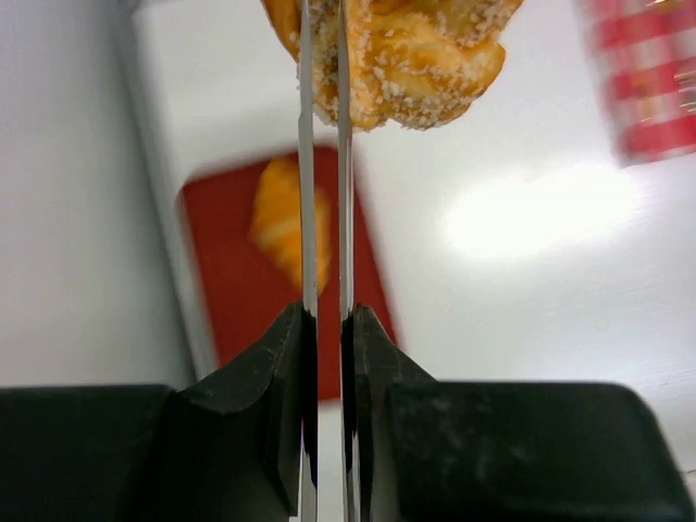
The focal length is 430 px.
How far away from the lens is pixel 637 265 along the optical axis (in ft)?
1.588

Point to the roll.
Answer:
(408, 49)

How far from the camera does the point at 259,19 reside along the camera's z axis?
0.507 metres

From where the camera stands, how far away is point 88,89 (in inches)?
18.05

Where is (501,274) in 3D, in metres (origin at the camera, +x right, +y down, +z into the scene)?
(0.174, 0.015, 0.494)

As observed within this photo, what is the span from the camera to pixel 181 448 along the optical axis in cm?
3.4

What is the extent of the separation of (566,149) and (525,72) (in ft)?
0.331

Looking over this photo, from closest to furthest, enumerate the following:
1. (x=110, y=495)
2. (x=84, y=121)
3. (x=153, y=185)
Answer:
(x=110, y=495) → (x=84, y=121) → (x=153, y=185)

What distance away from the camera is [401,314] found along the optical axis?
1.649 ft

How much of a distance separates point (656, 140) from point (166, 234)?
0.586 m

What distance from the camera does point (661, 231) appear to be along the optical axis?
48.2 cm

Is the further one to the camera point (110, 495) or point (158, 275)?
point (158, 275)

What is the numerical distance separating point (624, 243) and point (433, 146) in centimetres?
24.6

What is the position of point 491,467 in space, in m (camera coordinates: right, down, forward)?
(0.010, 0.015, 0.030)

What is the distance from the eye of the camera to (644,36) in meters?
0.480

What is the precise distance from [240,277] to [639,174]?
1.574 feet

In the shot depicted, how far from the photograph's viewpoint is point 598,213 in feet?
1.595

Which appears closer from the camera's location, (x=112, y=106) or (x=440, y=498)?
(x=440, y=498)
